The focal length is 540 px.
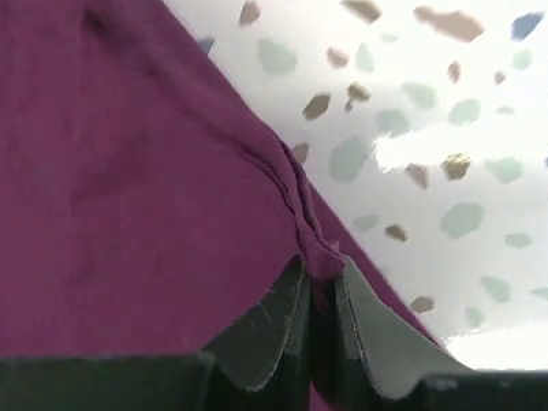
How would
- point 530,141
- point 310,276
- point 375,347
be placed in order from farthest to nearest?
point 530,141 > point 310,276 > point 375,347

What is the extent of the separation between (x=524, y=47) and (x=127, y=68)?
0.17m

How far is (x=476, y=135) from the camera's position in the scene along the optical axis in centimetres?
23.1

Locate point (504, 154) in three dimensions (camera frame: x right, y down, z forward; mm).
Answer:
(103, -23, 230)

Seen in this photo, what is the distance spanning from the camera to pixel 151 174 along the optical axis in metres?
0.24

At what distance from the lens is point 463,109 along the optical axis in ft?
0.76

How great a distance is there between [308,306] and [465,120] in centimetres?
15.5

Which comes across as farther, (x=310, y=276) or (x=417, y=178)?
(x=417, y=178)

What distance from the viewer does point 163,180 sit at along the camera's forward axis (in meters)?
0.24

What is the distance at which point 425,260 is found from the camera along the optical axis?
0.783 ft

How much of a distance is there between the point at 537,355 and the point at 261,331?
19.6 cm

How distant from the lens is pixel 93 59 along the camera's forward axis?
239 mm

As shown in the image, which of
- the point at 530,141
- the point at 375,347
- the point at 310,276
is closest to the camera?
the point at 375,347

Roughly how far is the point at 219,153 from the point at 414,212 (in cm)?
9.0

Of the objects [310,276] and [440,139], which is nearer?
[310,276]

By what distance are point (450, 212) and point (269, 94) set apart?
0.316 feet

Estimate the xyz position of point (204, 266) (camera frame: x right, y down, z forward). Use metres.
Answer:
(-0.030, 0.027, 0.239)

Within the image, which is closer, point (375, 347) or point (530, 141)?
point (375, 347)

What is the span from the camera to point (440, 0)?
0.749ft

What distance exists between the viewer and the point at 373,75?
0.770 ft

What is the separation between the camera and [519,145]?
0.752 ft

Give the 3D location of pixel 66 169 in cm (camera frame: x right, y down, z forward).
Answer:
(-8.9, -1.5, 24.2)

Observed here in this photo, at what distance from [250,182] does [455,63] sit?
10.4 centimetres
